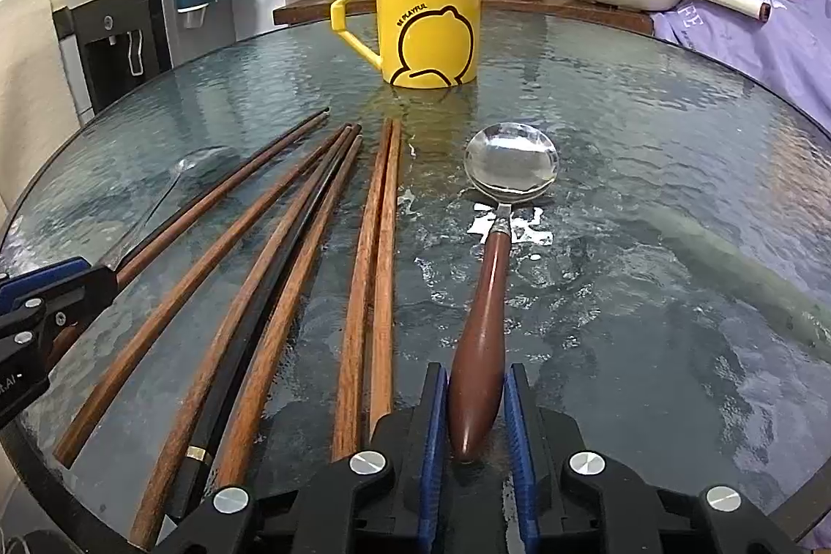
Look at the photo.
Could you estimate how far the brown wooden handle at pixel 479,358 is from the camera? 13 cm
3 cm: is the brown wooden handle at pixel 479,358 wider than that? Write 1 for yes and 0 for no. 0
